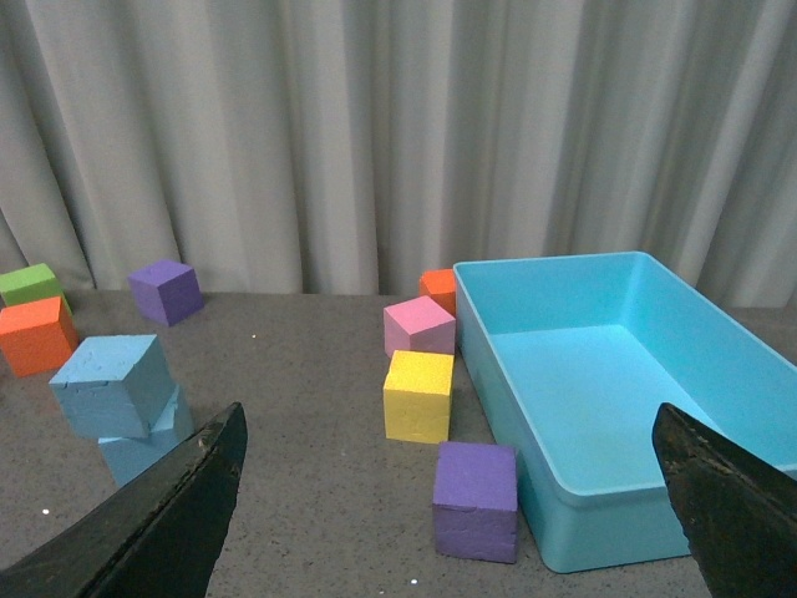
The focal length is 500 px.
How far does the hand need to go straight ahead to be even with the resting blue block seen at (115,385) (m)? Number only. 0.205
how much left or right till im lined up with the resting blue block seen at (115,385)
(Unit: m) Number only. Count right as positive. -0.216
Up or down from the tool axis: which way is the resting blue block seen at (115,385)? down
